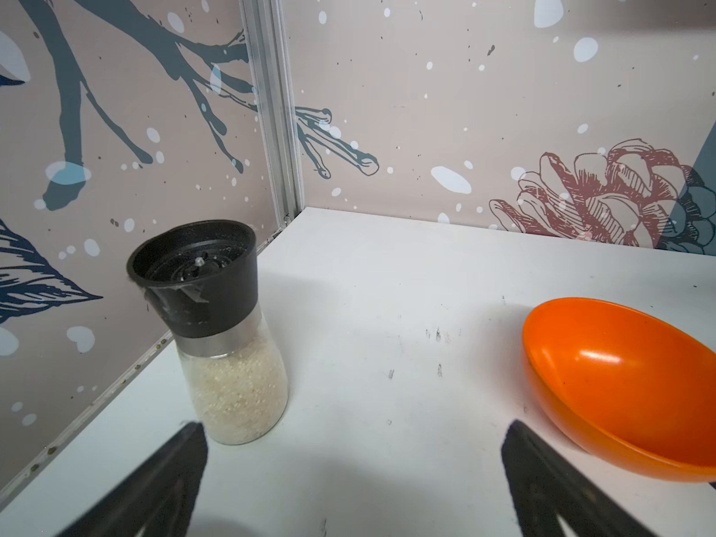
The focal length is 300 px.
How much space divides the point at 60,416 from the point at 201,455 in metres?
0.27

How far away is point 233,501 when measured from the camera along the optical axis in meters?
0.18

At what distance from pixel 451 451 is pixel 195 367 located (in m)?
0.17

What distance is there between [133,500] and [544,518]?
0.325 ft

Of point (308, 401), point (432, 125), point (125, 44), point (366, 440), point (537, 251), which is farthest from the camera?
point (432, 125)

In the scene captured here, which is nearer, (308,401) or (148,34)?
(308,401)

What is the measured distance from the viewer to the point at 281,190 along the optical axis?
51.4cm

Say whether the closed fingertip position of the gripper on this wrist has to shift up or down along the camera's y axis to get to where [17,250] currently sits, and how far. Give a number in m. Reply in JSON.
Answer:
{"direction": "up", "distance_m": 0.061}

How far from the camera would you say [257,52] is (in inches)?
16.09

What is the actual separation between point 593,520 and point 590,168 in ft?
1.52

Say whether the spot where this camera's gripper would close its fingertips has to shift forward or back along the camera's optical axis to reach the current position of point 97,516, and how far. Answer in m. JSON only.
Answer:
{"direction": "back", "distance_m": 0.034}

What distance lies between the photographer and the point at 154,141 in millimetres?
302

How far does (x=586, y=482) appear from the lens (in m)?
0.07

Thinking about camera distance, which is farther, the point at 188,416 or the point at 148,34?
the point at 148,34

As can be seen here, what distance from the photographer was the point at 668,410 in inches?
7.03

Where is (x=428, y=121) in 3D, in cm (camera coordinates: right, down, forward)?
(9.9, -19.6, 43.0)

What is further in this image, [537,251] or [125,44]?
[537,251]

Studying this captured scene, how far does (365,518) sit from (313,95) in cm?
47.6

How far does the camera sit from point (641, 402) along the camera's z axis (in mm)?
191

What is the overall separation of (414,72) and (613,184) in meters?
0.30

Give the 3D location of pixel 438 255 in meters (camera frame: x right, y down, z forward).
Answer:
(0.101, -0.016, 0.384)

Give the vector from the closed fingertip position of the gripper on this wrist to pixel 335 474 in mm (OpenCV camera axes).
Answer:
(-12, 71, 96)

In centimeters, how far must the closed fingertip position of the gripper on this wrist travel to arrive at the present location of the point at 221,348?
10.2

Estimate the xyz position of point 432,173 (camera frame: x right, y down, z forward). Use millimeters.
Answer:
(113, -136, 463)

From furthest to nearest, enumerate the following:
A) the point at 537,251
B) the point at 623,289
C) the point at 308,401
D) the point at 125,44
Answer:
the point at 537,251
the point at 623,289
the point at 125,44
the point at 308,401

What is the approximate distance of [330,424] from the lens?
0.707ft

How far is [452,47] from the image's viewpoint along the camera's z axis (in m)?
0.38
